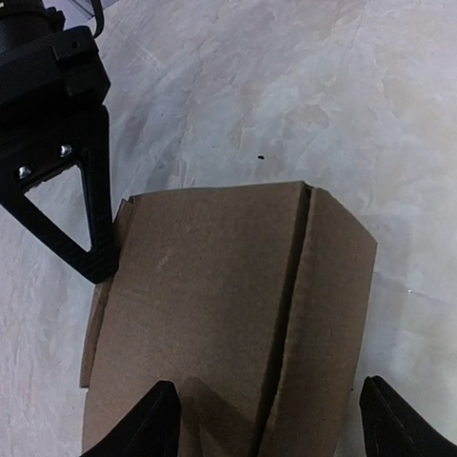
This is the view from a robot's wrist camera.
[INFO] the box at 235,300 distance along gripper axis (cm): 2
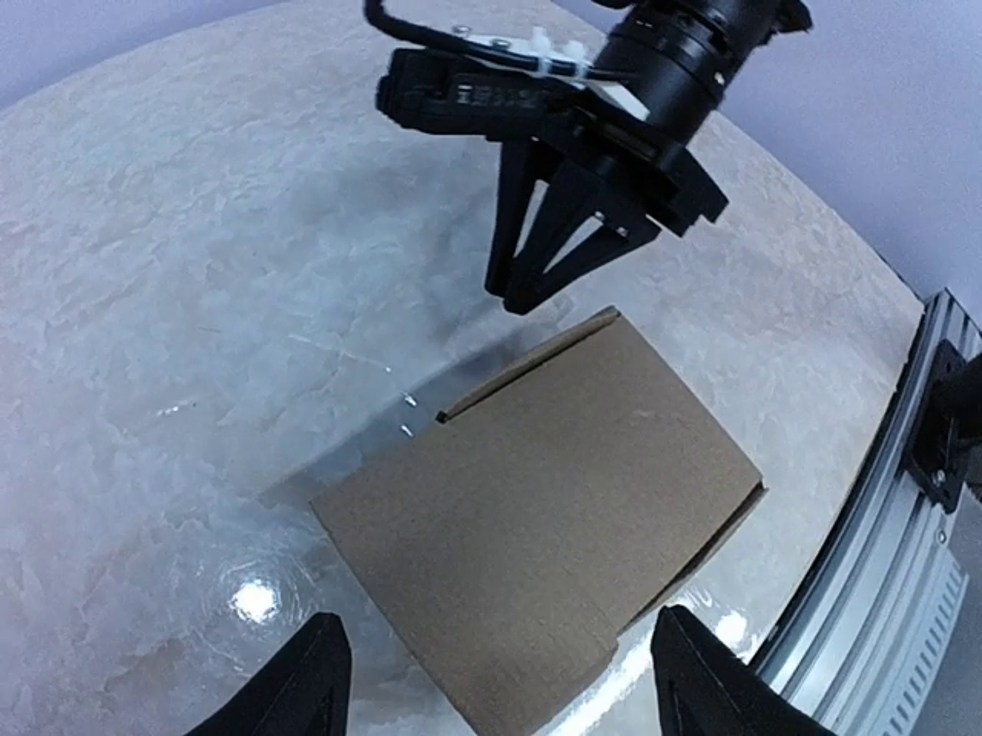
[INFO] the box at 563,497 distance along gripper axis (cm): 9
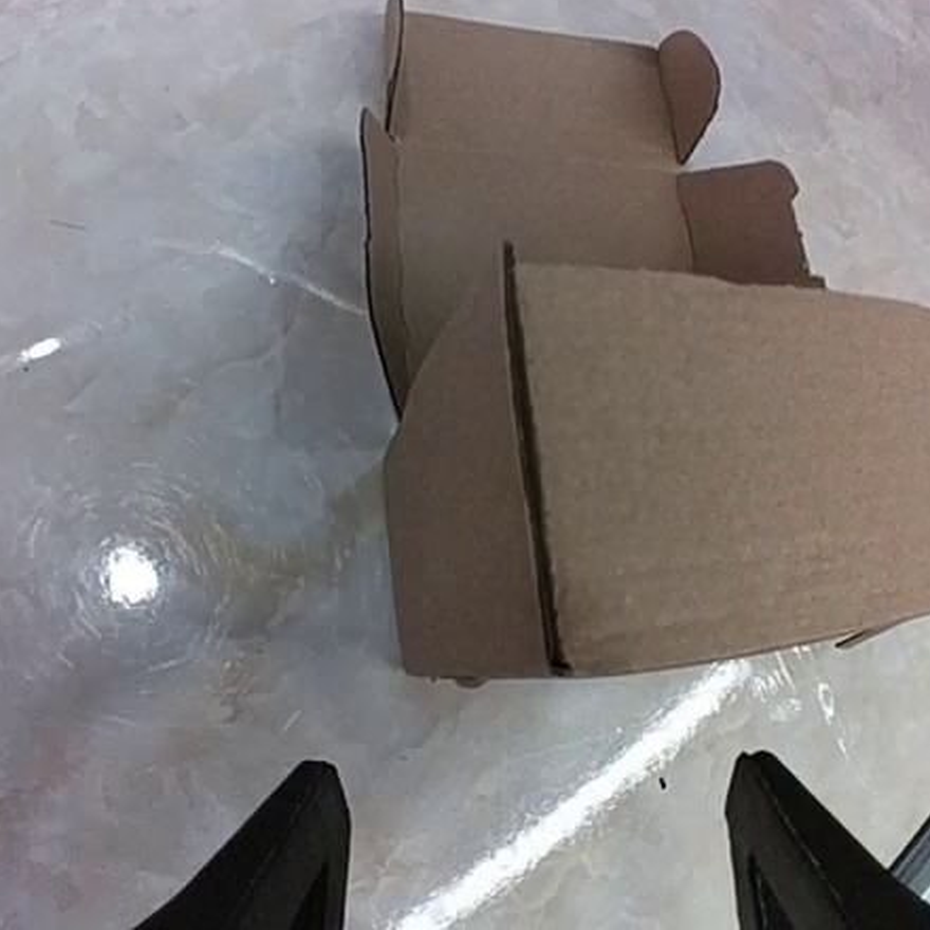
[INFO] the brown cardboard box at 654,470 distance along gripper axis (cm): 3
